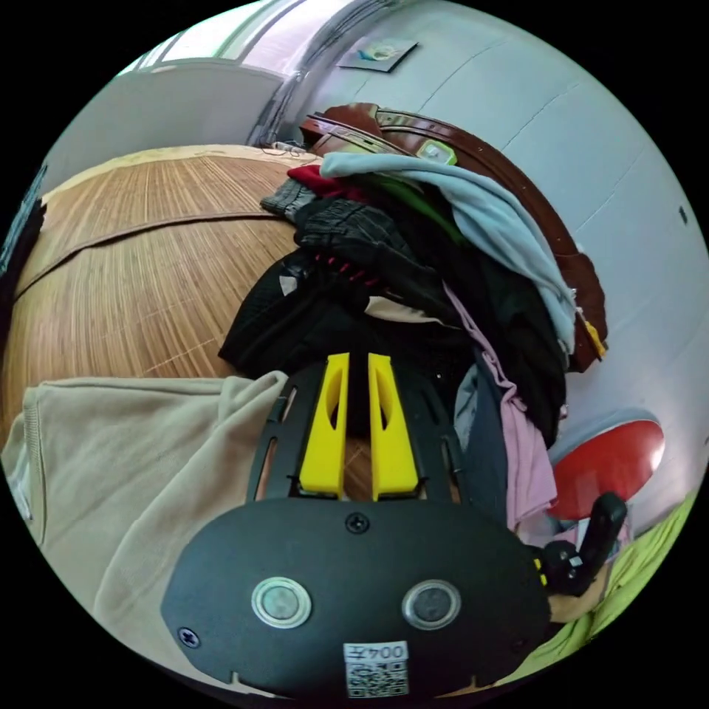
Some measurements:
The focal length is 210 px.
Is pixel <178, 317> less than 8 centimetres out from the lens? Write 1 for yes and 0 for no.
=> 0
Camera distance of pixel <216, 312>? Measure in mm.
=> 214 millimetres from the camera.
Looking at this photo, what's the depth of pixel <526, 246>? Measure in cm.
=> I'd estimate 26.7 centimetres.
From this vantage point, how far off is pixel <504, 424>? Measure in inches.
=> Its depth is about 11.7 inches.
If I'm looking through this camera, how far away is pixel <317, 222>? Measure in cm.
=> Its depth is about 30.0 centimetres.
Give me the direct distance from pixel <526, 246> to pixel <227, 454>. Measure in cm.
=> Straight line: 50.7 centimetres.
